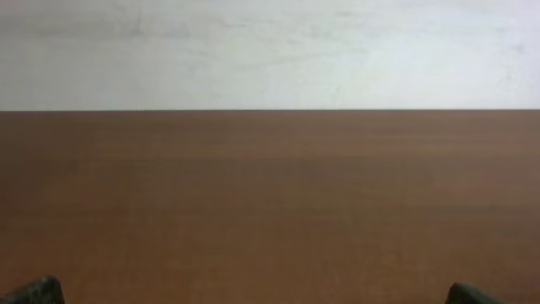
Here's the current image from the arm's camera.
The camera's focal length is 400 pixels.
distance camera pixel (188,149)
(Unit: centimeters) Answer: 51.2 centimeters
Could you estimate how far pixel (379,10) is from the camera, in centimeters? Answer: 56.5 centimeters
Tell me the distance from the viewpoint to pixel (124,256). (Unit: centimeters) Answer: 34.1 centimeters
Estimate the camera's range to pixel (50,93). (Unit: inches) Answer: 23.8 inches
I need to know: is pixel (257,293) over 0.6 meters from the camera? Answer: nope
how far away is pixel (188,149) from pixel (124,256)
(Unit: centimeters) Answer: 19.7 centimeters
